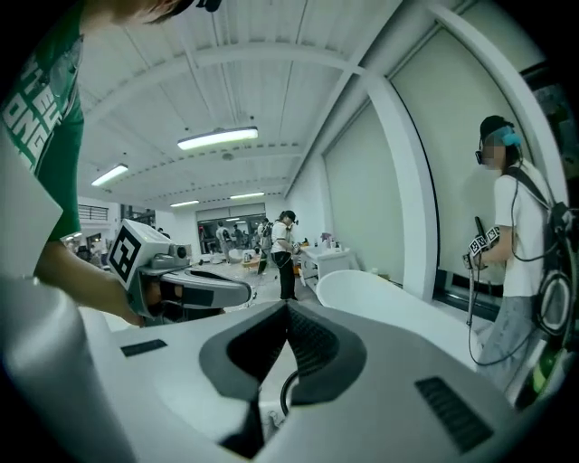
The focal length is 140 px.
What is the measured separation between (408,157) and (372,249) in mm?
1109

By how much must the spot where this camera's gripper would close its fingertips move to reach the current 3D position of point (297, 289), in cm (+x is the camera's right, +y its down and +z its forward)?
(16.2, 103.1, 239.5)

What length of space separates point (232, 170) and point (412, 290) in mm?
4097

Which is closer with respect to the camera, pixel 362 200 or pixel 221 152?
pixel 362 200

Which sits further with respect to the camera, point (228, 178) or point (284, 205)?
point (284, 205)

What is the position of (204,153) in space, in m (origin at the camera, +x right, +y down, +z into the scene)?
(-1.700, -1.620, 2.274)

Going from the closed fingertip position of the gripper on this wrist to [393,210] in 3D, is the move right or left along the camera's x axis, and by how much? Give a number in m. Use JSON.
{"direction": "right", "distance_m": 1.072}

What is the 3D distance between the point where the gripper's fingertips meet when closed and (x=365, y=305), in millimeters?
1315

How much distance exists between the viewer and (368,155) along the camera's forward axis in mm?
1373

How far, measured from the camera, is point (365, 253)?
1677mm

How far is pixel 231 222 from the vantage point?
4258 millimetres

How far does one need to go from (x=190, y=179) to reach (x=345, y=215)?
401.3cm

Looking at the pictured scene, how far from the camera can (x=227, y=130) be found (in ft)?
4.94

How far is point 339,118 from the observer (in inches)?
57.89

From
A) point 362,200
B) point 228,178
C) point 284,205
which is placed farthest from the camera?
point 284,205

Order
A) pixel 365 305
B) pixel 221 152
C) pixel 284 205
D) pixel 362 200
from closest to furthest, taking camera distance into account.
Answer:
pixel 365 305
pixel 362 200
pixel 221 152
pixel 284 205

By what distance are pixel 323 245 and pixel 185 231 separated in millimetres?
4439

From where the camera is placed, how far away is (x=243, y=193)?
421.1 centimetres

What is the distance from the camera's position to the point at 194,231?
13.273 feet

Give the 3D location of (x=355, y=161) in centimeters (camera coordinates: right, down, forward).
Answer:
(90.7, -97.7, 162.2)

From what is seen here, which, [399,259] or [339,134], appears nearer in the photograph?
[399,259]

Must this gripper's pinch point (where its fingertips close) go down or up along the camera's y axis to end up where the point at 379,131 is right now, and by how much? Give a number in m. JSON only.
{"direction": "up", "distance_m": 1.157}

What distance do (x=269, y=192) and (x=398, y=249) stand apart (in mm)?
3989

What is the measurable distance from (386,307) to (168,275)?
1330 millimetres

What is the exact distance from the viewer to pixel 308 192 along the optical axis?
3.17 metres

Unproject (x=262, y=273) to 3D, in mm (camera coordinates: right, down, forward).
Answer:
(-733, 1124, 3690)

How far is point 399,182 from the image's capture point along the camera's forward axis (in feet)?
2.99
